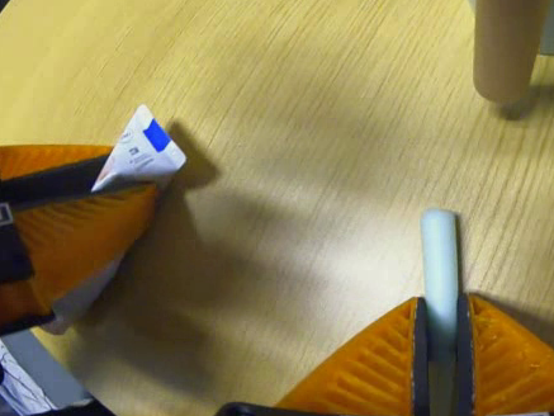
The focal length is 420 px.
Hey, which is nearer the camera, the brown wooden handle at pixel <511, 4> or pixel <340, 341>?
The brown wooden handle at pixel <511, 4>.

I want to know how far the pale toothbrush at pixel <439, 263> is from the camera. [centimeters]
13.4cm.

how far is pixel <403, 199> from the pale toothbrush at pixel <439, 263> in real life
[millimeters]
33mm.

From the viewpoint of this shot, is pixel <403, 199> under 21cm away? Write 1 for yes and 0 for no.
1

